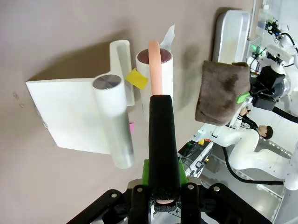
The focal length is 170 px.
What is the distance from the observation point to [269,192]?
251.0 centimetres

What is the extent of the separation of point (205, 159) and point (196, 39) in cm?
115.8

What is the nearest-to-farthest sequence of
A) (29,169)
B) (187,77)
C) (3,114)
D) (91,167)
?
(3,114) < (29,169) < (91,167) < (187,77)

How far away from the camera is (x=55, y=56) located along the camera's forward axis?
15.7 cm

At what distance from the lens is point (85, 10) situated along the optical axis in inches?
6.04

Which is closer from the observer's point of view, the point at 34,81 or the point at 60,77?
the point at 34,81

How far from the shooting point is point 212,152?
11.372 ft

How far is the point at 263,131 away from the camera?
7.789 ft

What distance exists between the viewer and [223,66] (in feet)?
1.00

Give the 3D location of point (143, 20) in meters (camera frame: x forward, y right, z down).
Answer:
(0.219, -0.009, -0.137)

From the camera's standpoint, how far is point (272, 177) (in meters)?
2.72

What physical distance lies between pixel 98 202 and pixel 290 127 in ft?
13.59

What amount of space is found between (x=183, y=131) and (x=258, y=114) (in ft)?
12.09

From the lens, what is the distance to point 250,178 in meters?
2.86

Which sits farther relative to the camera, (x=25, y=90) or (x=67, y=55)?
(x=67, y=55)

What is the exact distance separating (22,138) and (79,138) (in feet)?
0.25

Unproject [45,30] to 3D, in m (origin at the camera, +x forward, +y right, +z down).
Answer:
(0.133, -0.105, -0.085)

